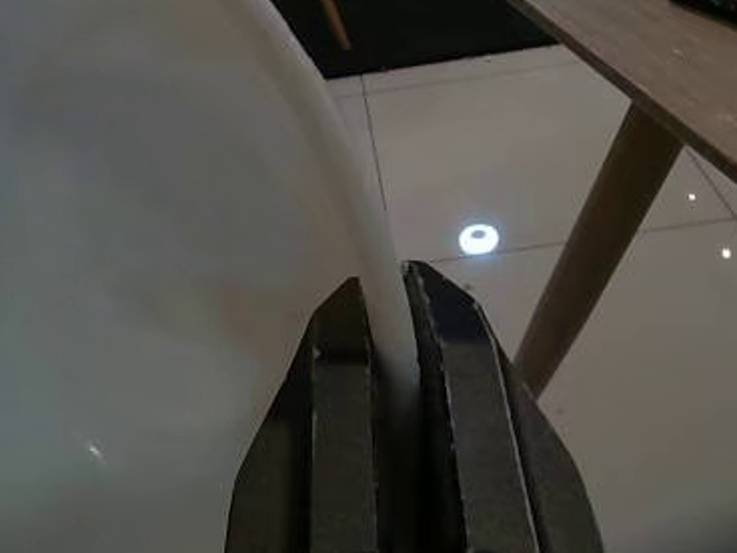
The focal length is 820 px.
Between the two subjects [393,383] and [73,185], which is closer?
[393,383]

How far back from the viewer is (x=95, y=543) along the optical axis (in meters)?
0.149

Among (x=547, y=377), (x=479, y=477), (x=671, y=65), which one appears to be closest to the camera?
(x=479, y=477)

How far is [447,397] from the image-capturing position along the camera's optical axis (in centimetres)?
7.7

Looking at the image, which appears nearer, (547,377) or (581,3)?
(581,3)

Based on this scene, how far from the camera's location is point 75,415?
0.152 meters

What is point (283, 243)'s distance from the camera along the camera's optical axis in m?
0.114

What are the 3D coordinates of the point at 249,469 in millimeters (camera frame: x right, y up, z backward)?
(-10, -17, -75)

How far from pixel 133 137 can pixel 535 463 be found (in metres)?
0.079

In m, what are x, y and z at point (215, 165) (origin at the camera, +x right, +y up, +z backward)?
(-0.022, 0.016, -0.116)

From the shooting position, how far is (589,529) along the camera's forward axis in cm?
7.1

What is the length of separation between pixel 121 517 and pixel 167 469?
1.3 cm

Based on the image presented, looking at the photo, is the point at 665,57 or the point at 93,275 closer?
the point at 93,275

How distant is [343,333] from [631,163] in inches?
21.93

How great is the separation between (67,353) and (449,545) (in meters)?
0.101

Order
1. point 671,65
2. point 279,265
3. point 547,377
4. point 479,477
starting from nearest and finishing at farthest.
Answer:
point 479,477 → point 279,265 → point 671,65 → point 547,377

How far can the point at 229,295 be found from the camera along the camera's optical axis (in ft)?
0.420

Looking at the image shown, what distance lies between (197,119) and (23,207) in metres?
0.049

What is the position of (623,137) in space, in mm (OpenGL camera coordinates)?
(180, 99, -594)

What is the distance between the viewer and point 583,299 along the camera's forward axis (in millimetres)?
712

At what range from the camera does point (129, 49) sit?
0.364 feet

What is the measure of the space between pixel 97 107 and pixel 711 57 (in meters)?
0.345

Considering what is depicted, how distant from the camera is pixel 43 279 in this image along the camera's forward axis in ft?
0.485
